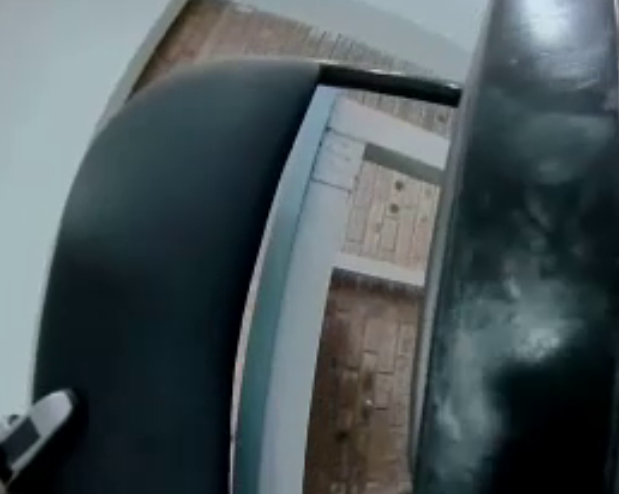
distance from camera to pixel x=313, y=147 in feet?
1.5

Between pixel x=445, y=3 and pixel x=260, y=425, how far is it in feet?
5.4

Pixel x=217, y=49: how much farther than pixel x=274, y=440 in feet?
3.4

